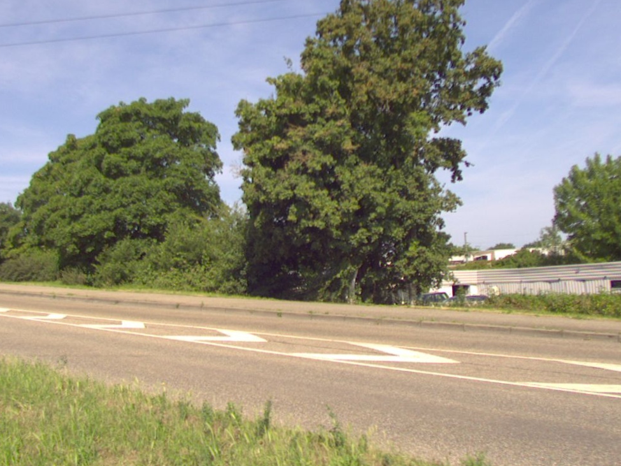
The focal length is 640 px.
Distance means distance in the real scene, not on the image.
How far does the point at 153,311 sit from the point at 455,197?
34.0 feet

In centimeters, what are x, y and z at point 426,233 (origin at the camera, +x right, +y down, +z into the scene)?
(410, 1, 2319)

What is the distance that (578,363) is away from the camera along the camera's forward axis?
364 inches

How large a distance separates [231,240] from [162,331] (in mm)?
11596

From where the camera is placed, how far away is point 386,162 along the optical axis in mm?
20974

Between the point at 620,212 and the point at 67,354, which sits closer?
the point at 67,354

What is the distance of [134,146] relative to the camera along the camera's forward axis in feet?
110

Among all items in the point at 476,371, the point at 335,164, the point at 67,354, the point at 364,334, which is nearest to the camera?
the point at 476,371

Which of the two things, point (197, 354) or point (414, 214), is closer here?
point (197, 354)

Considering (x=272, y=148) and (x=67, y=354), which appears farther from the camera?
(x=272, y=148)

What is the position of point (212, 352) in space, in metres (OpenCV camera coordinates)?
(-1.50, 1.77, 9.54)

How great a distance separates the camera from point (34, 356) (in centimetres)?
865

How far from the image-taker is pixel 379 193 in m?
19.7

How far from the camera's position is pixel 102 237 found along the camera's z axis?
31.8m

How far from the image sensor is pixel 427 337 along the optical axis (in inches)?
490

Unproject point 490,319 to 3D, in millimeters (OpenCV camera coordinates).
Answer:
(4125, 1939, 14997)

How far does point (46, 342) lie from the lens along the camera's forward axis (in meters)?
10.3

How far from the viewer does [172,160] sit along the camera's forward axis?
3436 centimetres

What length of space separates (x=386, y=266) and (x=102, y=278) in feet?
52.9

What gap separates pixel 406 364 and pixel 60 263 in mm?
28474

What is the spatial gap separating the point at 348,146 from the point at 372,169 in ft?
3.62

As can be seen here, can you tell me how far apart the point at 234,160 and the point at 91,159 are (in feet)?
52.4

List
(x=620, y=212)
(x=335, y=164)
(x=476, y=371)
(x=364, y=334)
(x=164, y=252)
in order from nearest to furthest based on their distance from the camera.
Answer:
(x=476, y=371), (x=364, y=334), (x=335, y=164), (x=164, y=252), (x=620, y=212)
